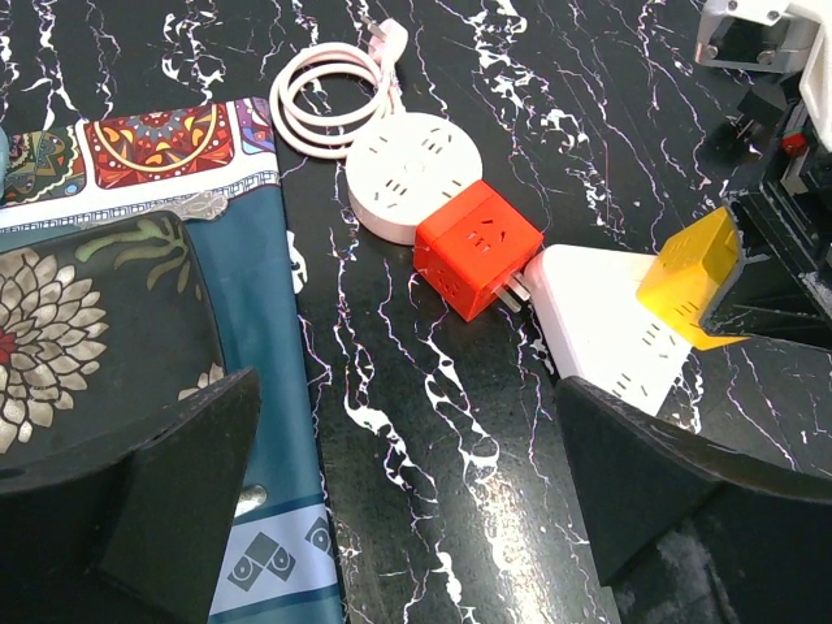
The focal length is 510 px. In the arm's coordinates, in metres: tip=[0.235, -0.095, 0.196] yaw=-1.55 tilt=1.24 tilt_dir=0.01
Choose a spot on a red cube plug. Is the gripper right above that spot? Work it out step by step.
Red cube plug: at (475, 241)
Going straight down, the gripper lands at: (403, 453)
Error right in the picture ≈ 0.042 m
Error up in the picture ≈ 0.123 m
Picture right, in the arm's axes = (cos(yaw), sin(yaw)) = (cos(-1.55), sin(-1.55)) = (0.021, -1.000)
Picture up, in the arm's axes = (-sin(yaw), cos(yaw)) = (1.000, 0.021)
Move = error right · picture right + error up · picture up = 0.042 · (0.021, -1.000) + 0.123 · (1.000, 0.021) = (0.124, -0.039) m
Goal = tip + move = (0.235, -0.095) + (0.124, -0.039) = (0.359, -0.134) m
Distance to move = √(0.124² + (-0.039)²) = 0.130 m
Lined up (within 0.02 m)? 0.130 ≥ 0.02, so no
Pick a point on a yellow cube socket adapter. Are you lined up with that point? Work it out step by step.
Yellow cube socket adapter: at (697, 259)
Going straight down, the gripper lands at: (403, 453)
Error right in the picture ≈ 0.163 m
Error up in the picture ≈ 0.099 m
Picture right, in the arm's axes = (cos(yaw), sin(yaw)) = (cos(-1.55), sin(-1.55)) = (0.021, -1.000)
Picture up, in the arm's axes = (-sin(yaw), cos(yaw)) = (1.000, 0.021)
Move = error right · picture right + error up · picture up = 0.163 · (0.021, -1.000) + 0.099 · (1.000, 0.021) = (0.102, -0.161) m
Goal = tip + move = (0.235, -0.095) + (0.102, -0.161) = (0.337, -0.256) m
Distance to move = √(0.102² + (-0.161)²) = 0.191 m
Lined up (within 0.02 m)? 0.191 ≥ 0.02, so no
